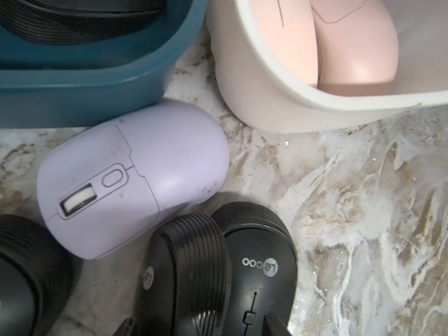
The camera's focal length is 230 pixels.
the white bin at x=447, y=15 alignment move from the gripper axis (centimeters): right 16.0; up 11.7
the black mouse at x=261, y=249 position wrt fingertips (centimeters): right 3.5; up 0.8; forward 3.7
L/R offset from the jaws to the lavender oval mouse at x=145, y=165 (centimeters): left 2.4
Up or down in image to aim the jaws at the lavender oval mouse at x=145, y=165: up
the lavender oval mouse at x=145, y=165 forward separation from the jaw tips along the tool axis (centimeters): 4.3
